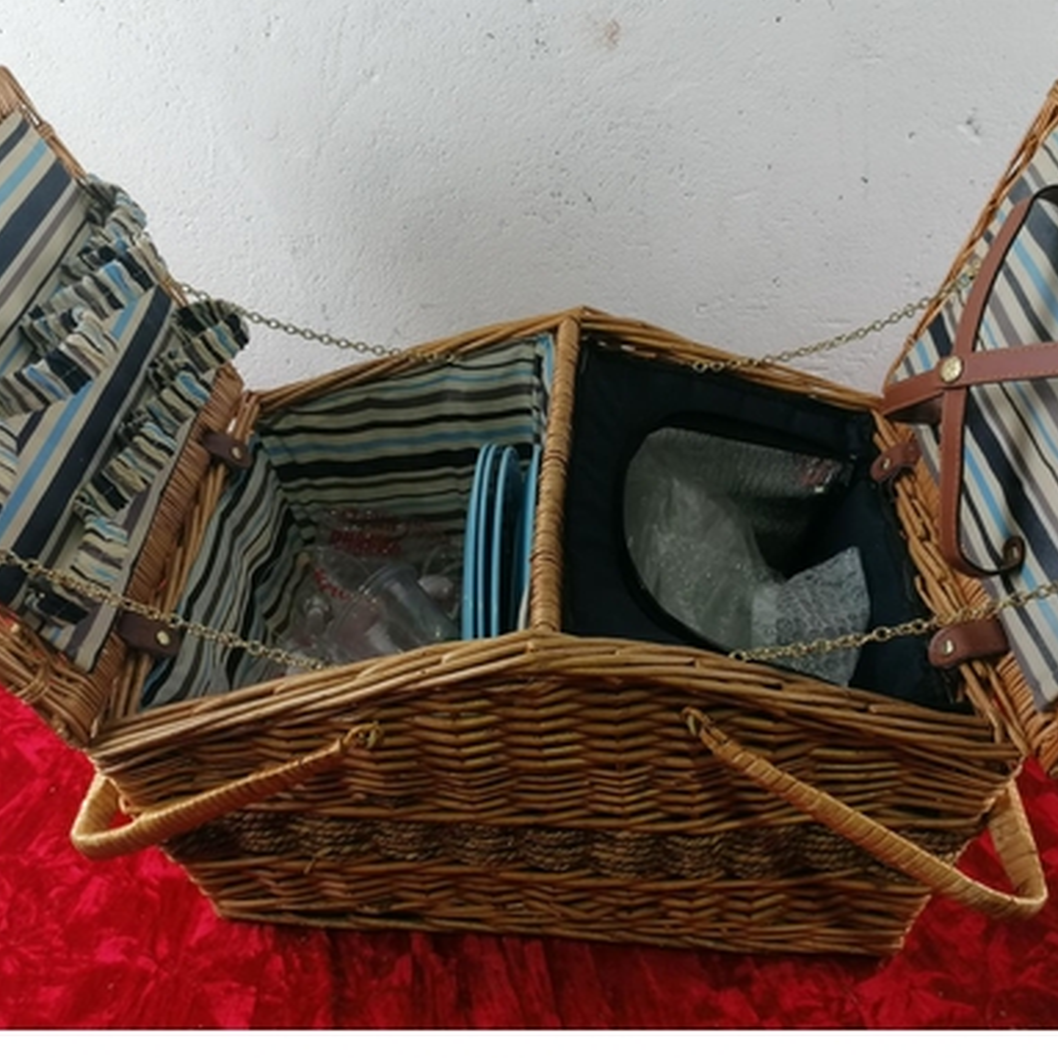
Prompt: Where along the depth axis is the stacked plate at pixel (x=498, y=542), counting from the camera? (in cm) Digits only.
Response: 60.8

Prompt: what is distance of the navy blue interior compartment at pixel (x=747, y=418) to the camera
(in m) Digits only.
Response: 0.707

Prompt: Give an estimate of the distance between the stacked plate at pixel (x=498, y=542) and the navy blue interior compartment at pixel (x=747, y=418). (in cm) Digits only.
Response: 17.9

